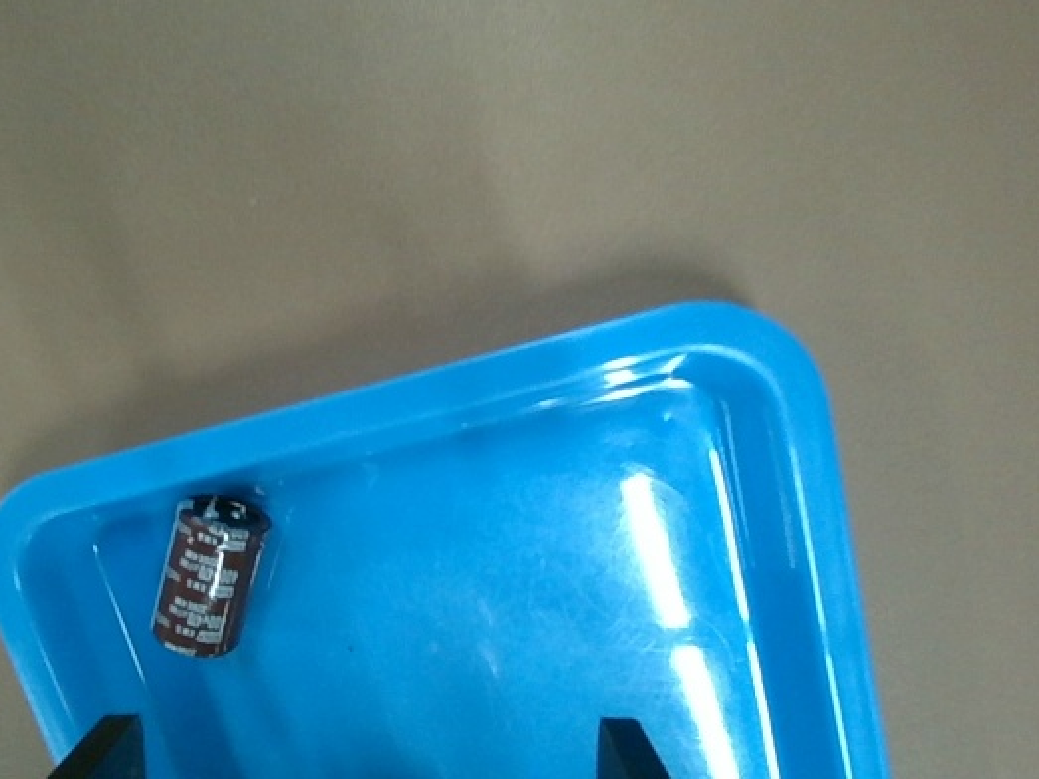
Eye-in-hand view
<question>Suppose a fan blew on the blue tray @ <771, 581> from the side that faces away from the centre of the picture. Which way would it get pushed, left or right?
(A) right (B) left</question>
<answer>B</answer>
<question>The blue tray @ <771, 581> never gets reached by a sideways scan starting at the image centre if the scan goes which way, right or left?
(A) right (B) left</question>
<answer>B</answer>
